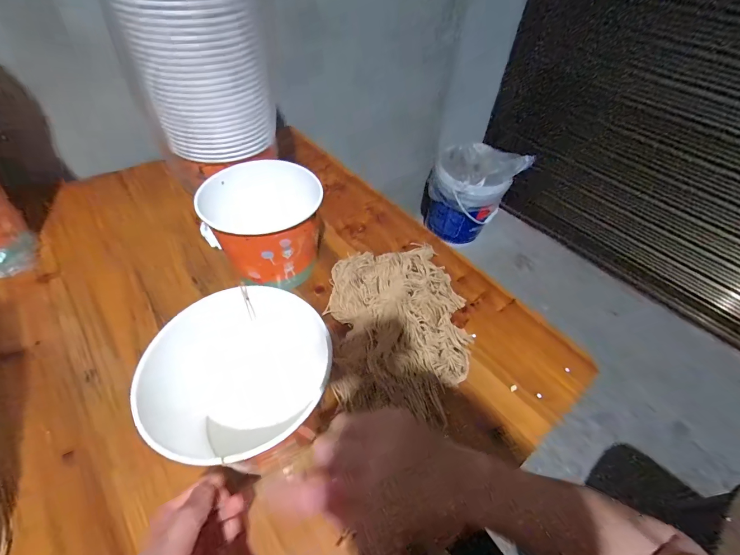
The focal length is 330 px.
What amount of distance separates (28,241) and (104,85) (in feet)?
1.04

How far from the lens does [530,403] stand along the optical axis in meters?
0.42

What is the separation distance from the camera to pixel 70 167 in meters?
0.65

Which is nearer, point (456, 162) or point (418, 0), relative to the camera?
point (418, 0)

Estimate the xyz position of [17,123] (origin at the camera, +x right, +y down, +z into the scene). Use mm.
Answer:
(-594, -259, 565)

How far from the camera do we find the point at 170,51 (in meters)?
0.41

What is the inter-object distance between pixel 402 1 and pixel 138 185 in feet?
3.68

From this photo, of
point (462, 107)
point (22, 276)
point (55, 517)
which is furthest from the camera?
point (462, 107)

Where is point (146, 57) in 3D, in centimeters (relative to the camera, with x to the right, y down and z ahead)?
(-27.5, -27.0, 41.2)

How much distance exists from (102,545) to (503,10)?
173.1 centimetres

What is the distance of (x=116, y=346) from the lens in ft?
1.46

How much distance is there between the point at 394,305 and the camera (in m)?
0.44

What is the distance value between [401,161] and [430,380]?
1375 millimetres

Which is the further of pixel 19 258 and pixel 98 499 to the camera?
pixel 19 258

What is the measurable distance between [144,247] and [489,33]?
143.7cm

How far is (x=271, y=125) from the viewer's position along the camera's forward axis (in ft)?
1.72

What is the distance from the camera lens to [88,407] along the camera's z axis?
391mm

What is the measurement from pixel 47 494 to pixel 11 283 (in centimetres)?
34.3

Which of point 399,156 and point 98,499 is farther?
point 399,156

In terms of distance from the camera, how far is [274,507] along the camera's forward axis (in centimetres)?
33.2

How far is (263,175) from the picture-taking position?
481 mm

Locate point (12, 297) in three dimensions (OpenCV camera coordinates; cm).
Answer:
(-51.7, 3.0, 48.5)

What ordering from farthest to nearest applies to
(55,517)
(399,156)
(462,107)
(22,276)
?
(399,156) > (462,107) > (22,276) > (55,517)
